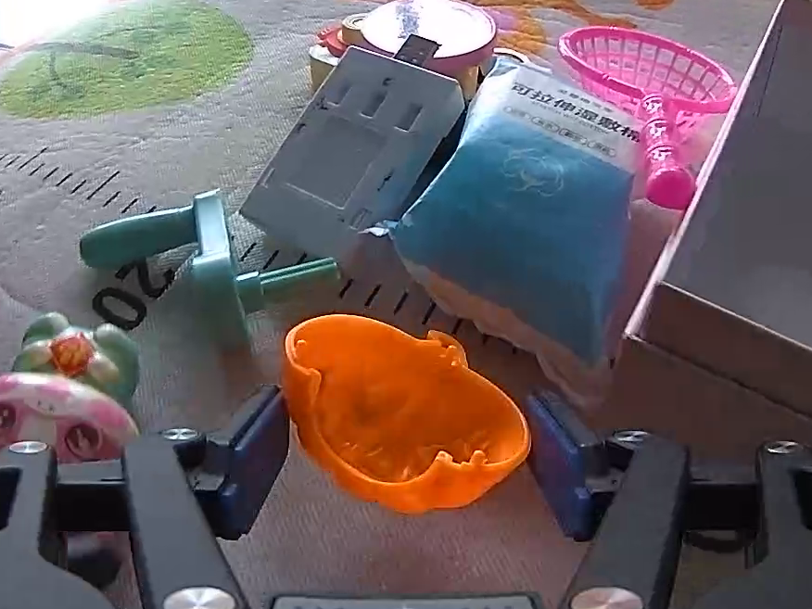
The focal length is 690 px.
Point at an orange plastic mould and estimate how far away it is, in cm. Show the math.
Pixel: (395, 411)
Endpoints: (327, 472), (461, 345)
Size in pixels = √((461 - 327)² + (472 - 345)²) = 185 px
True size ≈ 3.5 cm
Distance = focal length × true size / size in pixels = 690 × 3.5 / 185 = 13.1 cm
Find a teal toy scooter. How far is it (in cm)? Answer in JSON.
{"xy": [219, 262], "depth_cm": 20.4}
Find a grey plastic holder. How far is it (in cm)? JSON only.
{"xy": [367, 151], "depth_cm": 23.2}
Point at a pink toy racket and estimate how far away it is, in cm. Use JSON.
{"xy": [654, 77], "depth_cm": 27.8}
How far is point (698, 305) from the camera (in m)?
0.133
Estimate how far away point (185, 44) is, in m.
0.366
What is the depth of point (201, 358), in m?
0.211
